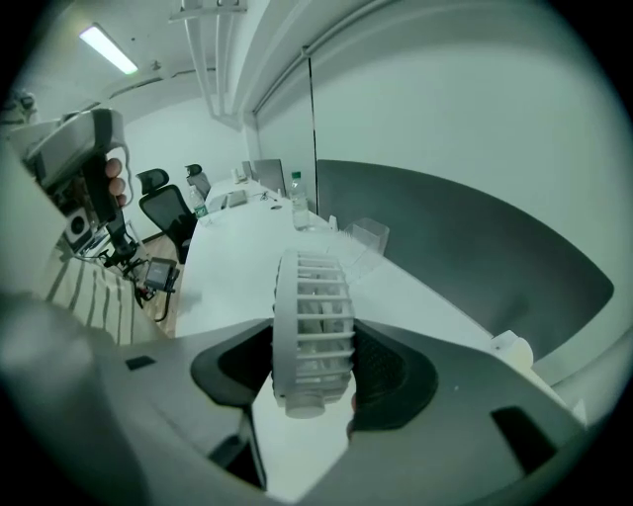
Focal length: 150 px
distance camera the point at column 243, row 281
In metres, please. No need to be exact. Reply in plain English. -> From where the picture was taken, the point at column 243, row 281 is about 0.39 metres away.
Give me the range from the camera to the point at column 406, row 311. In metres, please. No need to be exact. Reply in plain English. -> The range from the camera to the point at column 406, row 311 is 0.28 metres.
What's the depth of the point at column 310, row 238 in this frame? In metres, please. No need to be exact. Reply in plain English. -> The camera is separated from the point at column 310, row 238 by 0.55 metres.
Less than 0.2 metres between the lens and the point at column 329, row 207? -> no
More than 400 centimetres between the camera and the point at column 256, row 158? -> no
